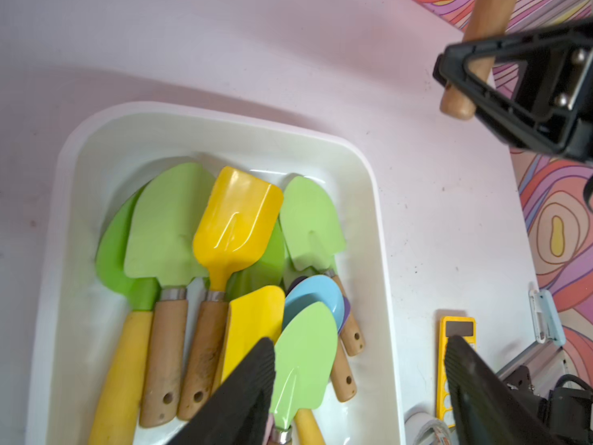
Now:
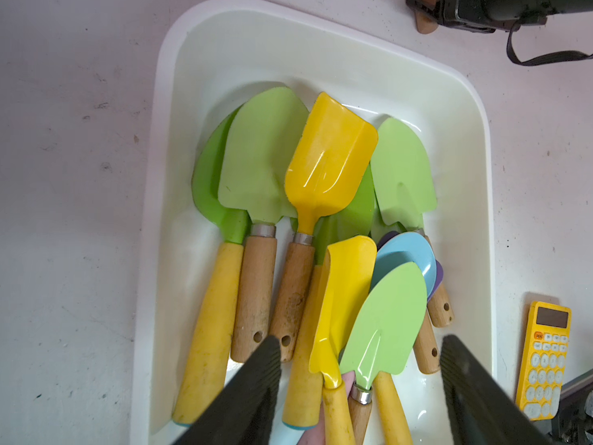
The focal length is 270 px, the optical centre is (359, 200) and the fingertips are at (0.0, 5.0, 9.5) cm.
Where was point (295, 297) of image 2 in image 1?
[207, 353]
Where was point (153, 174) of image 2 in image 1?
[51, 259]
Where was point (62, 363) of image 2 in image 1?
out of view
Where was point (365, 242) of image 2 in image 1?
[273, 291]
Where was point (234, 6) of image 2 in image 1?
[135, 110]
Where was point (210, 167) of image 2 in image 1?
[116, 242]
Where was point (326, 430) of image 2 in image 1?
out of view
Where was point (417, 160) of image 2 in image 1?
[325, 209]
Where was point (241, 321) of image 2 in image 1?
[149, 386]
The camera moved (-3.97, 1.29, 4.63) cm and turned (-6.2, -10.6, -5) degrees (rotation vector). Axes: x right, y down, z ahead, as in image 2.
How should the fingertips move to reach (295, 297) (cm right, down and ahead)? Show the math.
Same point in image 1: (207, 353)
Lens distortion: small
Without the rotation = (207, 353) rotated by (6.2, 10.6, 5) degrees = (263, 296)
Parallax in x = 263 − 295 = -32 px
Pixels from centre = 263 − 359 = -96 px
Depth = (focal length × move right − pixels from centre × move ahead) ÷ parallax = (270 × (-3.97) − (-96) × 4.63) ÷ (-32) = (-1071.9 − (-444.48)) ÷ (-32) = -627.42 ÷ (-32) = 19.6 cm
Right of the camera ≈ -4.6 cm
Down from the camera ≈ 6.6 cm
Offset = (right, down, depth) − fingertips = (-4.6, 6.6, 19.6) − (0.0, 5.0, 9.5) = (-4.6, 1.6, 10.1) cm
Would closing now pinch that exact spot? no
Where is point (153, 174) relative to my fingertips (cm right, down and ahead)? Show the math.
Same point in image 1: (51, 259)
Lens distortion: small, but non-square pixels can throw off triangulation
Estimated depth ≈ 13.0 cm
Right of the camera ≈ -9.9 cm
Down from the camera ≈ -1.1 cm
Offset = (right, down, depth) − fingertips = (-9.9, -1.1, 13.0) − (0.0, 5.0, 9.5) = (-9.9, -6.1, 3.5) cm
Would closing now pinch that exact spot? no
